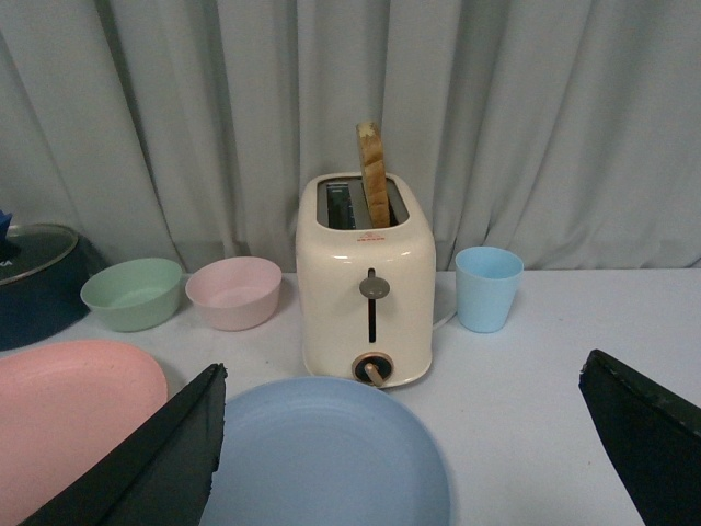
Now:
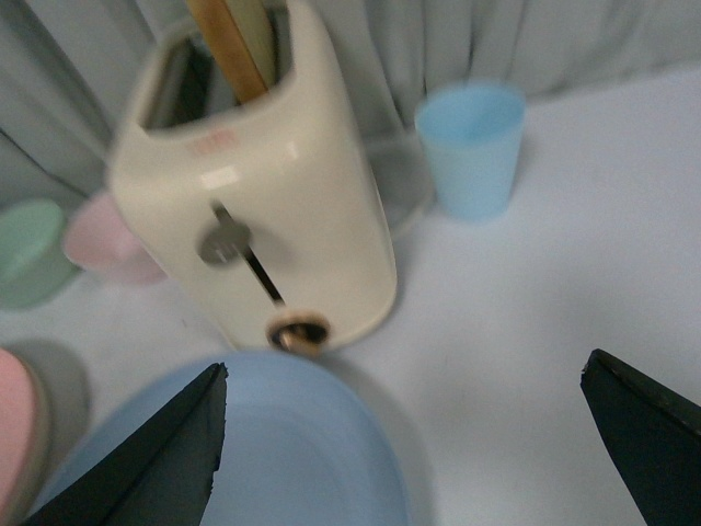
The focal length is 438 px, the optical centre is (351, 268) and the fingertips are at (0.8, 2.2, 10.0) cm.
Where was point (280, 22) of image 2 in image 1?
[388, 187]
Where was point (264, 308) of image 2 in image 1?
[362, 342]
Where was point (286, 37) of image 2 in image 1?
[395, 196]
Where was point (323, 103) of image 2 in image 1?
[427, 233]
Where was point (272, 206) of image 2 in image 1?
[397, 279]
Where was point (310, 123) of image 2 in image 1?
[422, 241]
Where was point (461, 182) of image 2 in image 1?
[479, 303]
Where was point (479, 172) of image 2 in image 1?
[491, 298]
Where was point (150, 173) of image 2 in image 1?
[332, 245]
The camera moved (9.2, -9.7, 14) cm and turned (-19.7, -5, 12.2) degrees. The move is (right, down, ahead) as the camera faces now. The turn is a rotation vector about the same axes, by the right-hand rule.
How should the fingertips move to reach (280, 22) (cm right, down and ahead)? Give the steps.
Match in image 1: (388, 187)
Lens distortion: small
With the camera's turn undone = (388, 187) rotated by (19.7, 5, -12.2) degrees = (396, 1)
Parallax in x = 396 − 280 = 116 px
Pixels from centre = 396 − 351 = 45 px
Depth = (focal length × move right − pixels from centre × move ahead) ÷ parallax = (438 × 9.2 − 45 × 14) ÷ 116 = (4029.6 − 630) ÷ 116 = 3399.6 ÷ 116 = 29.3 cm
Right of the camera ≈ -4.7 cm
Down from the camera ≈ -16.6 cm
Offset = (right, down, depth) − fingertips = (-4.7, -16.6, 29.3) − (0.8, 2.2, 10.0) = (-5.5, -18.8, 19.3) cm
Would closing now pinch that exact spot? no
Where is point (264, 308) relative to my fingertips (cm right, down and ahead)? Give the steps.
Match in image 1: (362, 342)
Lens distortion: small
With the camera's turn undone = (362, 342) rotated by (19.7, 5, -12.2) degrees = (400, 183)
Parallax in x = 400 − 264 = 136 px
Pixels from centre = 400 − 351 = 49 px
Depth = (focal length × move right − pixels from centre × move ahead) ÷ parallax = (438 × 9.2 − 49 × 14) ÷ 136 = (4029.6 − 686) ÷ 136 = 3343.6 ÷ 136 = 24.6 cm
Right of the camera = (x − centre x) × depth ÷ focal length = (264 − 351) × 24.6 ÷ 438 = -4.9 cm
Down from the camera = (y − centre y) × depth ÷ focal length = (308 − 268) × 24.6 ÷ 438 = 2.2 cm
Offset = (right, down, depth) − fingertips = (-4.9, 2.2, 24.6) − (0.8, 2.2, 10.0) = (-5.7, 0.0, 14.6) cm
Would closing now pinch that exact spot? no
